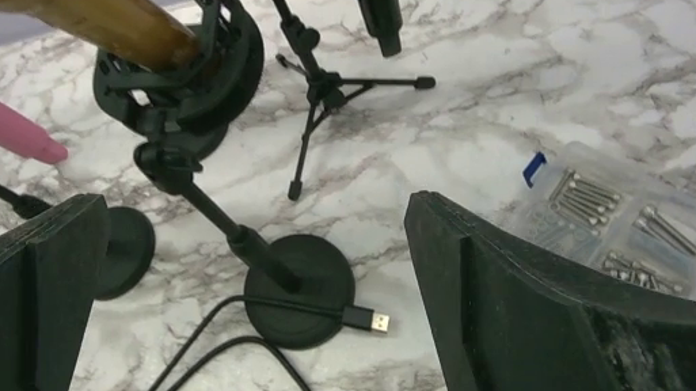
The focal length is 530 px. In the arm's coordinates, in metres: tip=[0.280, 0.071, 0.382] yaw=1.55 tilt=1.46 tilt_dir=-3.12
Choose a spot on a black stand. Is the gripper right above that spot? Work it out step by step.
Black stand: pixel (303, 270)
Spot straight below the gripper: (422, 389)
Error right in the picture ~ -0.093 m
Error up in the picture ~ 0.107 m
Picture right, in the arm's axes = (cos(yaw), sin(yaw)) = (cos(1.55), sin(1.55)) = (0.021, 1.000)
Picture up, in the arm's axes = (-sin(yaw), cos(yaw)) = (-1.000, 0.021)
Move = error right * picture right + error up * picture up = -0.093 * (0.021, 1.000) + 0.107 * (-1.000, 0.021) = (-0.109, -0.091) m
Goal = tip + move = (0.280, 0.071) + (-0.109, -0.091) = (0.171, -0.020) m
Distance to move = sqrt((-0.109)**2 + (-0.091)**2) = 0.142 m
Lined up (within 0.02 m)? 0.142 >= 0.02, so no
